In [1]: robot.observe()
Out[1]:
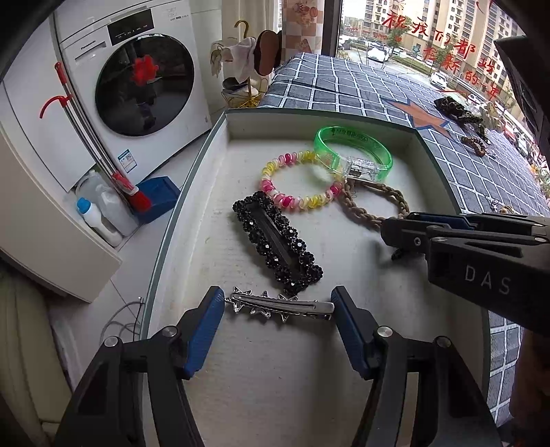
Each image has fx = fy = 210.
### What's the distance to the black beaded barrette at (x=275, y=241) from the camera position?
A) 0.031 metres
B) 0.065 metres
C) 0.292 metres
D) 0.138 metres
D) 0.138 metres

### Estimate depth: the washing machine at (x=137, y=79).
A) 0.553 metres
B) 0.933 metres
A) 0.553 metres

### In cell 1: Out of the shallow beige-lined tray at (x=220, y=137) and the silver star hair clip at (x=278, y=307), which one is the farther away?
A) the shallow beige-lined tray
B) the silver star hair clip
A) the shallow beige-lined tray

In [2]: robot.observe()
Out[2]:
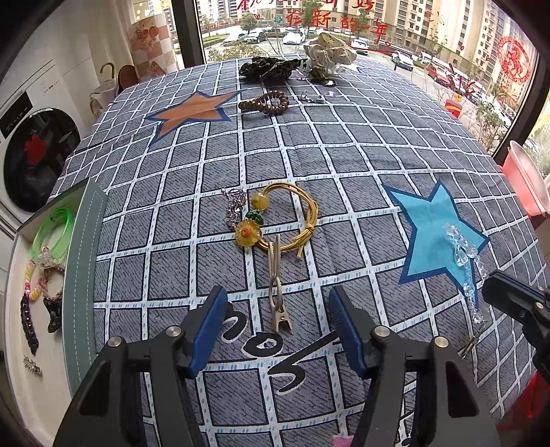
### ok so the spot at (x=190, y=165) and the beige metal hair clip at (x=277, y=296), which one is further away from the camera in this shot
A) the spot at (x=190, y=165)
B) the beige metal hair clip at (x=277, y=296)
A) the spot at (x=190, y=165)

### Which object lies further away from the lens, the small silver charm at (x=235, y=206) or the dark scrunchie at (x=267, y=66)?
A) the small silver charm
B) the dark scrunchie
B) the dark scrunchie

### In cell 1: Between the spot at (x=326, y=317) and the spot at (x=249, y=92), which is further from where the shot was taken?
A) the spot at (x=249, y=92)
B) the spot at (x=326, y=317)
A) the spot at (x=249, y=92)

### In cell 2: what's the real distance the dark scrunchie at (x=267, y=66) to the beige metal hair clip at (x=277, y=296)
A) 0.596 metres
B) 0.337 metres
B) 0.337 metres

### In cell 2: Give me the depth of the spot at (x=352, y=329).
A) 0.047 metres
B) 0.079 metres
B) 0.079 metres

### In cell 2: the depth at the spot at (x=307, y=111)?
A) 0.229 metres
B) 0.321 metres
A) 0.229 metres

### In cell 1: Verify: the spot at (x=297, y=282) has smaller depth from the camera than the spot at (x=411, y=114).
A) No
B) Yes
B) Yes

